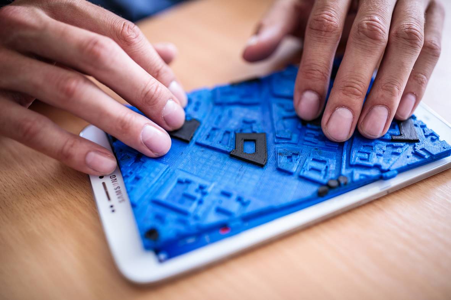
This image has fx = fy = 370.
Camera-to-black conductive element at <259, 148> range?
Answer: about 0.178 m
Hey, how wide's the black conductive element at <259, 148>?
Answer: about 0.017 m
